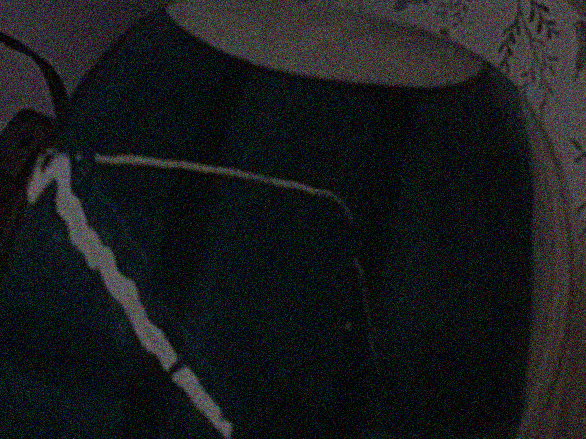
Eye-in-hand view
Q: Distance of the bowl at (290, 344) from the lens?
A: About 5.9 cm
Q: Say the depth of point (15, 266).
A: About 6.3 cm
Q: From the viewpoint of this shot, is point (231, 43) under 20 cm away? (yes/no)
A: Yes
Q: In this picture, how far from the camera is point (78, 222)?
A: About 6.3 cm
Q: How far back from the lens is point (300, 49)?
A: About 7.5 cm
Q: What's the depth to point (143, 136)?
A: About 6.6 cm
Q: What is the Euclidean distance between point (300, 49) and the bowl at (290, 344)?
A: About 3.3 cm
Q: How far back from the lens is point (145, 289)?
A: About 6.0 cm
